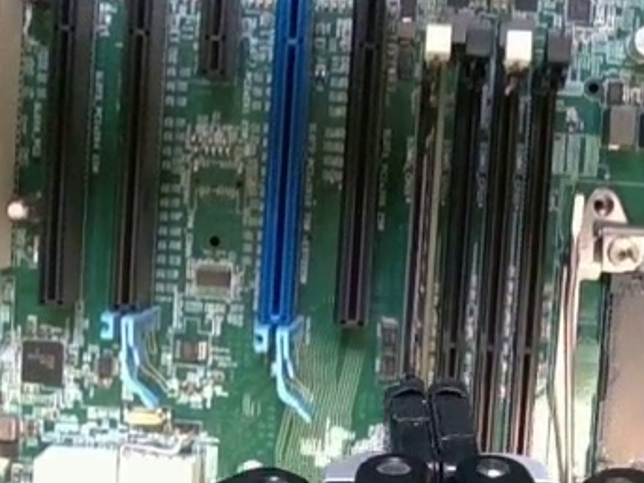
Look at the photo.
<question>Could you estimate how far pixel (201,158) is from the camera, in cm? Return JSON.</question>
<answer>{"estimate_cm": 20.8}</answer>
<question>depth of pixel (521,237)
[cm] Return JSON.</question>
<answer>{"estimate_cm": 20.0}</answer>
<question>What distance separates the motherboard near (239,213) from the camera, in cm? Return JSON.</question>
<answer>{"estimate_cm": 20.9}</answer>
